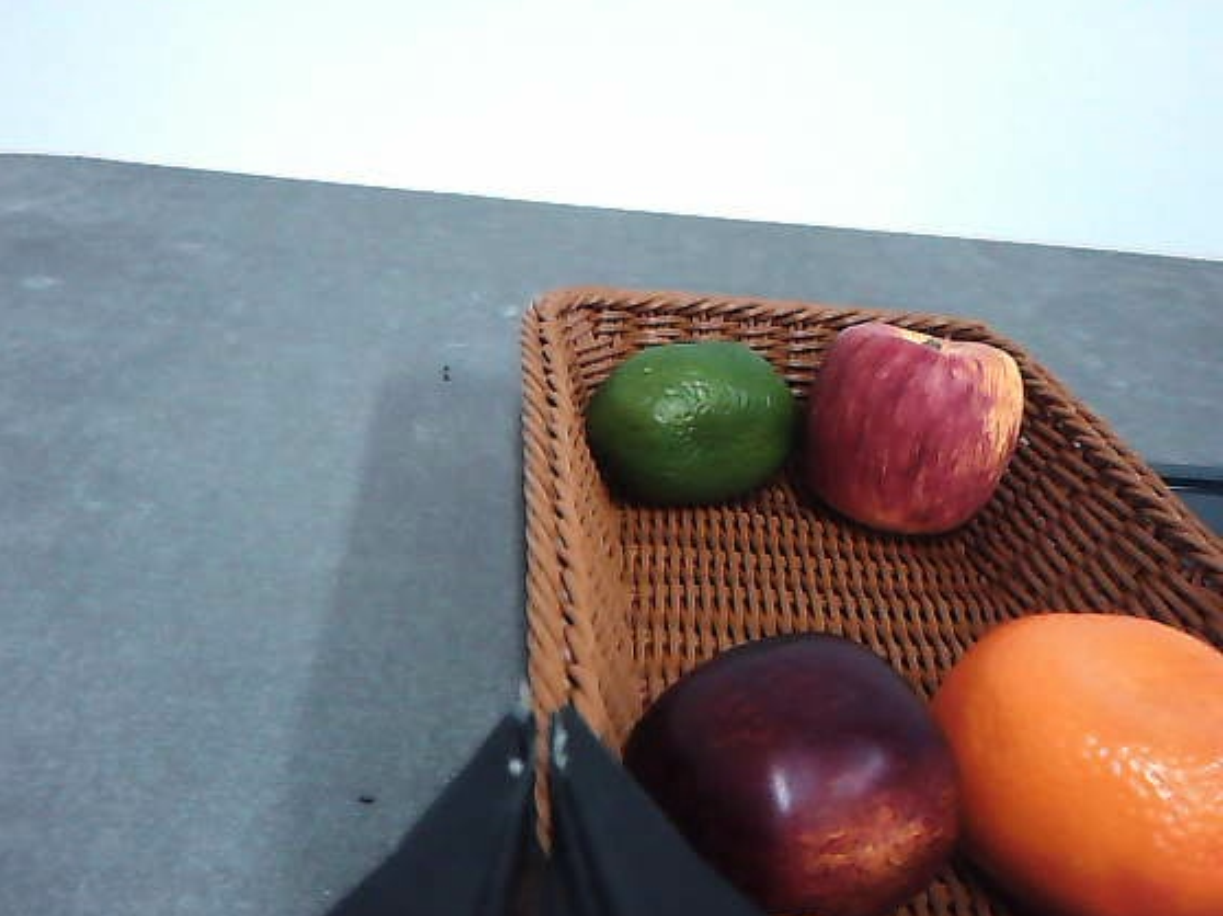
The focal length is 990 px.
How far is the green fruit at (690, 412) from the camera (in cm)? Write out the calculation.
True span ≈ 5.7 cm
Endpoints: (690, 342), (690, 502)
Apparent span = 502 - 342 = 160 px
Depth = focal length · true span / apparent span = 990 · 5.7 / 160 = 35.3 cm
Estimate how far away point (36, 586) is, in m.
0.31
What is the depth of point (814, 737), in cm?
19.5
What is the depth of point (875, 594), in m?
0.34
